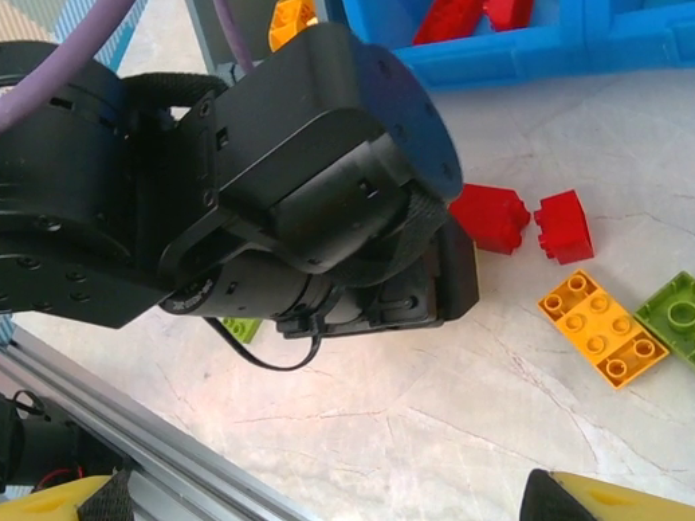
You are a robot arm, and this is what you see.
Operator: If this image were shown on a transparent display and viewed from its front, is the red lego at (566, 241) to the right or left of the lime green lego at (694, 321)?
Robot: left
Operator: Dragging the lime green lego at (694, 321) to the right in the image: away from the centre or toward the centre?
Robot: away from the centre
